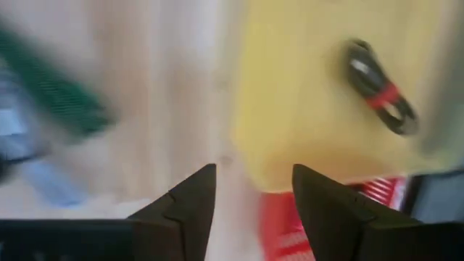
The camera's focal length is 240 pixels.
- With depth held fixed, what translation aligns the gripper with the red strap? Don't use digits.
- Right: one hundred forty-eight millimetres and up: four millimetres
- Is the red basket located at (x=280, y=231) still farther away than 160 millimetres along the line the tool tip is pointing? Write 1 for yes and 0 for no.
- 0
- How deep is the red strap relative to the fingertips, in the gripper's pointing direction? Don't use digits.
- One hundred forty-two millimetres
- what in-plane offset gets the end effector aligned with the red basket in the wrist cam view
Don't use digits.
- Right: thirty-three millimetres and down: one hundred four millimetres
